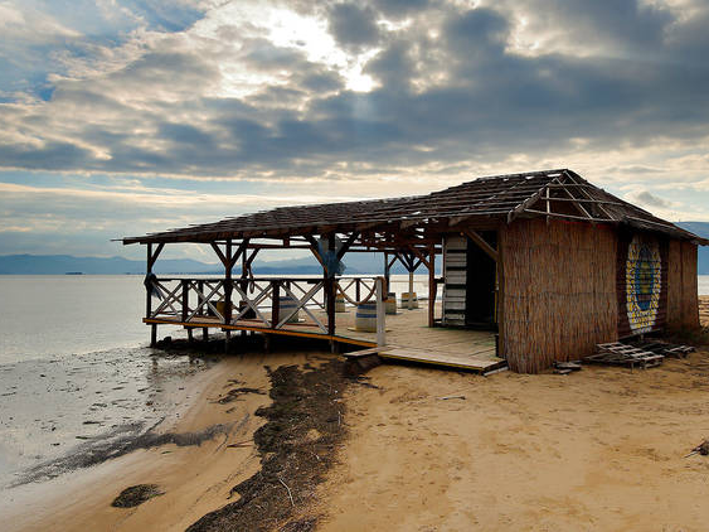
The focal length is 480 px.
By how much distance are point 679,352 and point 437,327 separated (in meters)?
5.58

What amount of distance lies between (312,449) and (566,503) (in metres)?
2.86

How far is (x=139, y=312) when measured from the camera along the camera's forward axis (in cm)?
3966

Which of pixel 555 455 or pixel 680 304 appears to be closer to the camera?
pixel 555 455

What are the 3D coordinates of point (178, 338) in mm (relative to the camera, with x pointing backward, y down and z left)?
(-19396, 2924, 7103)

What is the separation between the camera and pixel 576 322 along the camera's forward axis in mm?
8723

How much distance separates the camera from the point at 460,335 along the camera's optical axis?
11.4 metres

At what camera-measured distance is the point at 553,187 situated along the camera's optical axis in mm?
9430

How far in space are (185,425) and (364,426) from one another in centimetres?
347

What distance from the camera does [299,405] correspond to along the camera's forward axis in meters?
7.64

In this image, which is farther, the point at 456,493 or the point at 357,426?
the point at 357,426

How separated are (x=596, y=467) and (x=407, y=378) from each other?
3.93m

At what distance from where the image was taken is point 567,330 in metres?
8.53

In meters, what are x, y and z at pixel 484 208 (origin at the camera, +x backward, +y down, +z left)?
(-8.36, -1.02, -2.31)

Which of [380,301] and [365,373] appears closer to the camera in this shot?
[365,373]

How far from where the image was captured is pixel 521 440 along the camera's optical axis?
16.4ft

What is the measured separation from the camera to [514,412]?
5.94 m

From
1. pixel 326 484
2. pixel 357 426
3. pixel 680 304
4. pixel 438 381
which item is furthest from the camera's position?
pixel 680 304

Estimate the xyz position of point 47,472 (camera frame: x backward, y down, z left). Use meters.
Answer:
(-6.49, 2.76, 4.12)

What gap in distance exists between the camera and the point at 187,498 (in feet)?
16.2

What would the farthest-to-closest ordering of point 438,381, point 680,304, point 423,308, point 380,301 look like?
1. point 423,308
2. point 680,304
3. point 380,301
4. point 438,381

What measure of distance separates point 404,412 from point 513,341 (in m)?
2.75

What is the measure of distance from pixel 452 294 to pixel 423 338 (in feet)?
8.59
